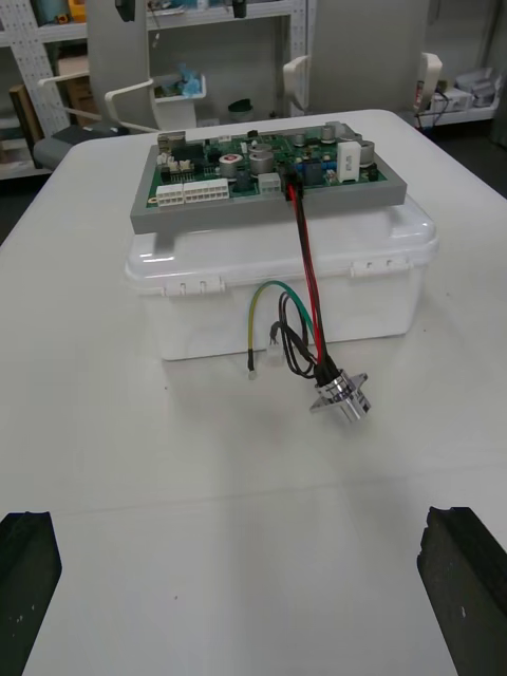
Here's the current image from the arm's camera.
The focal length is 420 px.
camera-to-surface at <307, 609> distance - 9.1 inches
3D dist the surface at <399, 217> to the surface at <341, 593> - 10.5 inches
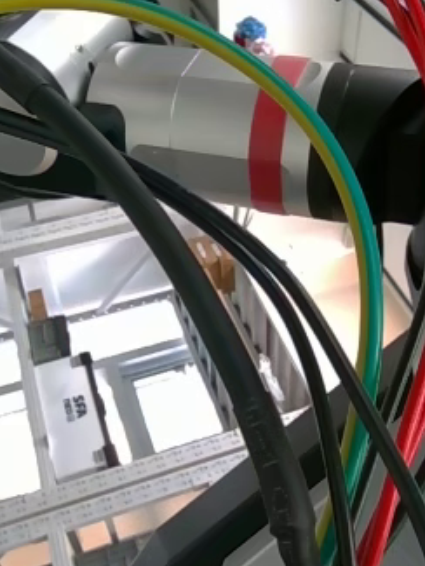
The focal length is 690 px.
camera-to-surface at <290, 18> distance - 122.6 inches
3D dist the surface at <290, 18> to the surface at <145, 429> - 78.9 inches
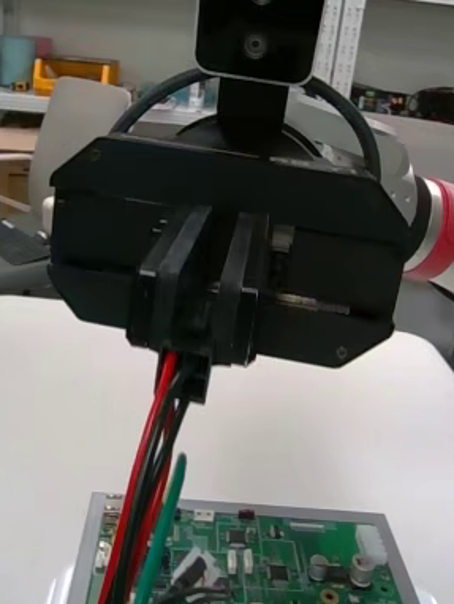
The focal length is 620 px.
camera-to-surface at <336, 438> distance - 30.3 inches
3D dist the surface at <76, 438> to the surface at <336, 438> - 12.0 inches
